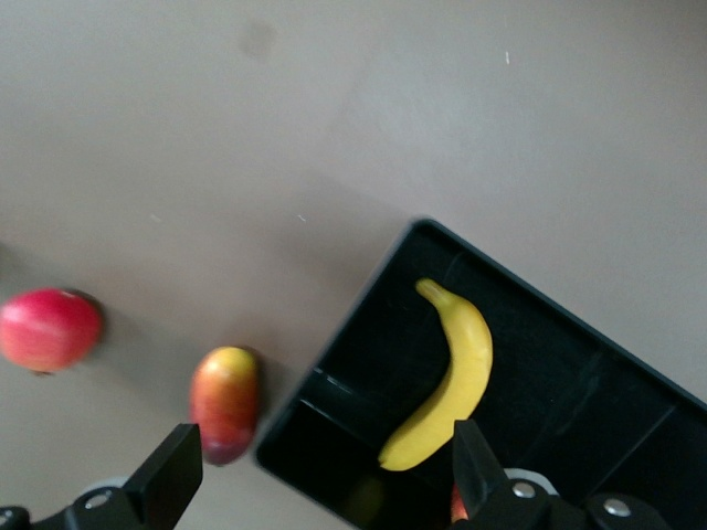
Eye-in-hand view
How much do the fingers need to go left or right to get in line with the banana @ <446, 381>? Around 93 mm to the right.
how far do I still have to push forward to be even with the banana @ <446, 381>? About 227 mm.
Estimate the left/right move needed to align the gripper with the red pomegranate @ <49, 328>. Should be 272 mm to the left.
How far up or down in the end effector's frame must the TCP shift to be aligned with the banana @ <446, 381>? Move the gripper 61 mm down.
